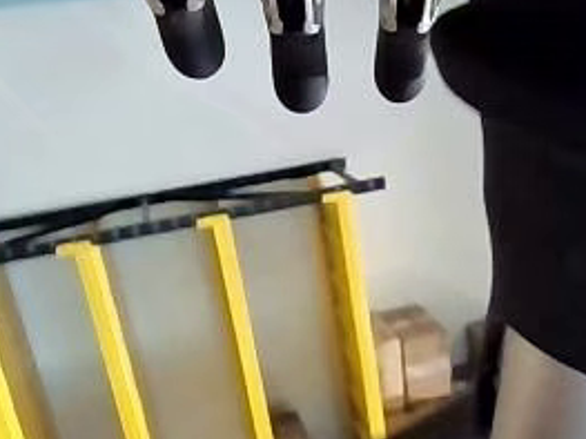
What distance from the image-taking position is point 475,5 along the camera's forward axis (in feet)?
0.239

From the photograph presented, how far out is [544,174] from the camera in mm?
73

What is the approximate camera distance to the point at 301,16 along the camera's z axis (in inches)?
6.32

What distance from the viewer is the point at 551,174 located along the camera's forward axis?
7.2 cm

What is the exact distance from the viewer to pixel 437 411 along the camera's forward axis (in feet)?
0.510

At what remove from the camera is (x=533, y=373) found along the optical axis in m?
0.089
